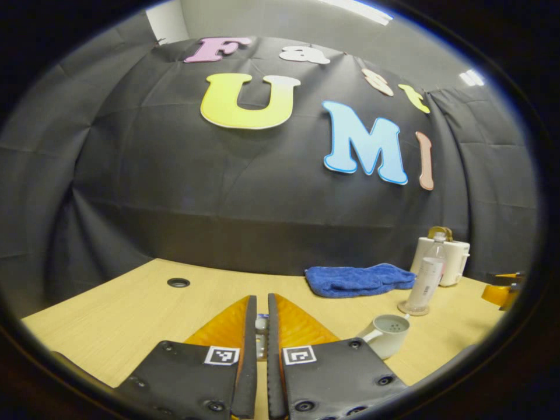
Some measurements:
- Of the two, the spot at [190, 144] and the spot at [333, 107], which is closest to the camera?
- the spot at [190, 144]
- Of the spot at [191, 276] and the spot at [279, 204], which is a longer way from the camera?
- the spot at [279, 204]
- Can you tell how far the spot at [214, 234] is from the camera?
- 0.531 m
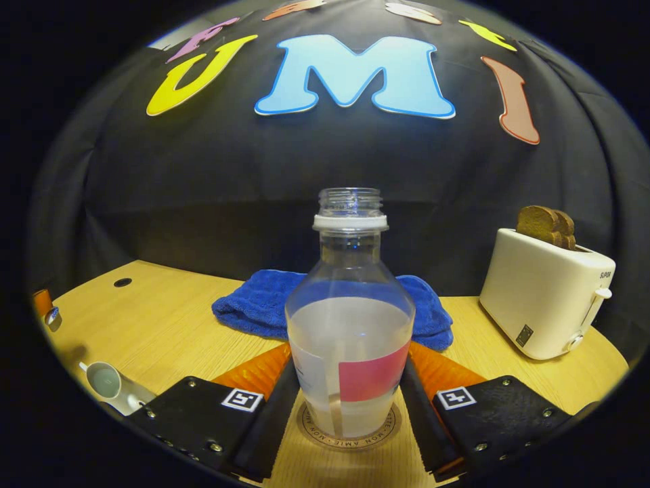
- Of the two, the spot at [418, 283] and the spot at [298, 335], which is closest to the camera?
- the spot at [298, 335]
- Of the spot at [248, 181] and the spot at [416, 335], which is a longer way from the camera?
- the spot at [248, 181]
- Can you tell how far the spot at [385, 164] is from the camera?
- 0.307 m
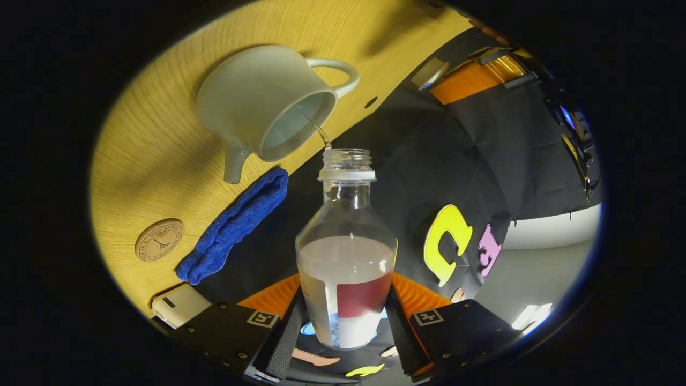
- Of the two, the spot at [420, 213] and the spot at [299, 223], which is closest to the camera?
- the spot at [299, 223]
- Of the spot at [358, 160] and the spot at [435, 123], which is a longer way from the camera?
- the spot at [435, 123]
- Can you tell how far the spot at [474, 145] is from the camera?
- 0.545 m
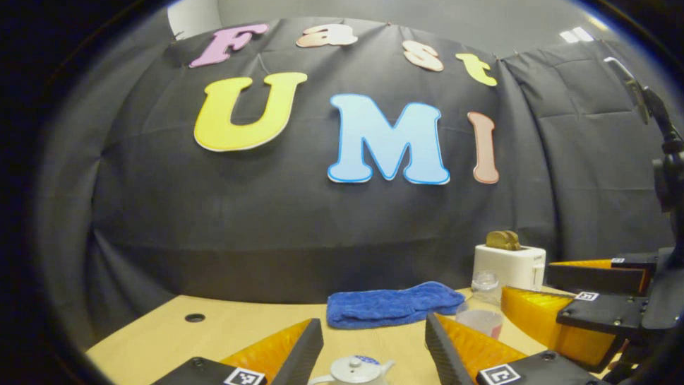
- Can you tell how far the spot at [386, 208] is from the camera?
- 0.628 m
